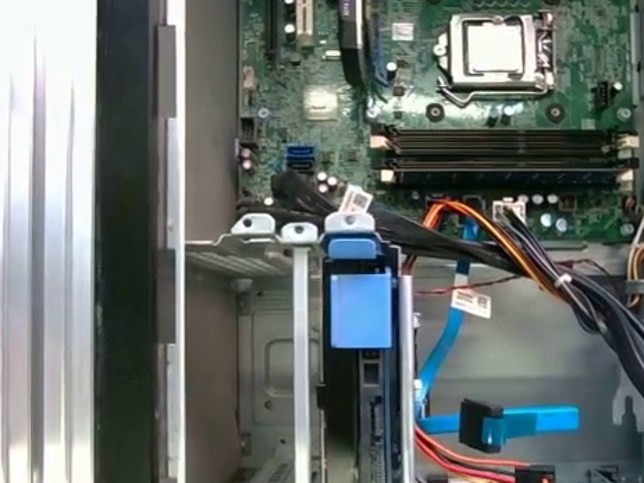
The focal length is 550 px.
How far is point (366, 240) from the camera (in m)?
0.191
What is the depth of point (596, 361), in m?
0.357
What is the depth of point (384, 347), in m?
0.197
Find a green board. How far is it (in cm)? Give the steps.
Position in the image: (281, 95)
Edge pixels: (241, 93), (632, 93)
Size in pixels = 632 - 241 = 391 px
Physical size ≈ 24.3 cm
Depth = focal length × physical size / size in pixels = 550 × 24.3 / 391 = 34.2 cm
